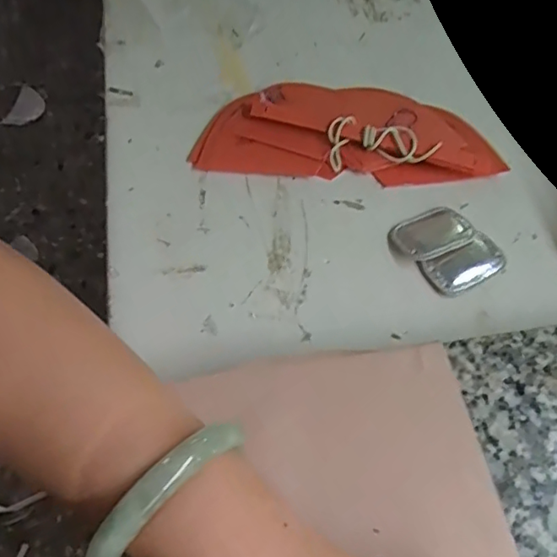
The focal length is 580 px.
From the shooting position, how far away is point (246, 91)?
1.355 feet

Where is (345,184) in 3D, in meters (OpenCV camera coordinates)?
(0.044, -0.061, 0.374)

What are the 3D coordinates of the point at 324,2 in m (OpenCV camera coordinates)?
(0.038, -0.225, 0.470)

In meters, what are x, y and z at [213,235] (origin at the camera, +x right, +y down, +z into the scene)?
(-0.039, -0.026, 0.348)

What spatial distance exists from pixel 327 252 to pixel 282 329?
6.0 centimetres

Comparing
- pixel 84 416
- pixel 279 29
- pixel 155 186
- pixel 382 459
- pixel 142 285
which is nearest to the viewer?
pixel 84 416

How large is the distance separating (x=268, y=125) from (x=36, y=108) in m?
1.246

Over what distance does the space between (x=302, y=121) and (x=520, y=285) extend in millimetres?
174

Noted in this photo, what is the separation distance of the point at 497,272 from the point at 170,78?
0.852 ft

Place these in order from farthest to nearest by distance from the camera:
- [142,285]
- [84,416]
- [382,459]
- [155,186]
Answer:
[155,186], [142,285], [382,459], [84,416]

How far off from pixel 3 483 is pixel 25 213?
562 mm

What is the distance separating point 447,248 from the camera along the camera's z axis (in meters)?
0.346

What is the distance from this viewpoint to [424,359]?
286mm

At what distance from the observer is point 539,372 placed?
28.9cm

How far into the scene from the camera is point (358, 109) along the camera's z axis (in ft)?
1.309

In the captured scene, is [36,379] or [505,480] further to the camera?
[505,480]

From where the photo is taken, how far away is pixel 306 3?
0.469 m

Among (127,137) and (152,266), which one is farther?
(127,137)

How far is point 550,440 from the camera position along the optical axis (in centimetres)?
27.1

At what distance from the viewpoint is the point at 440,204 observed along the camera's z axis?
0.369 m

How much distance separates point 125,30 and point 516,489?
1.329ft

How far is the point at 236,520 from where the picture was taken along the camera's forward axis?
0.176 m

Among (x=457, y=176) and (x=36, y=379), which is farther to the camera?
(x=457, y=176)
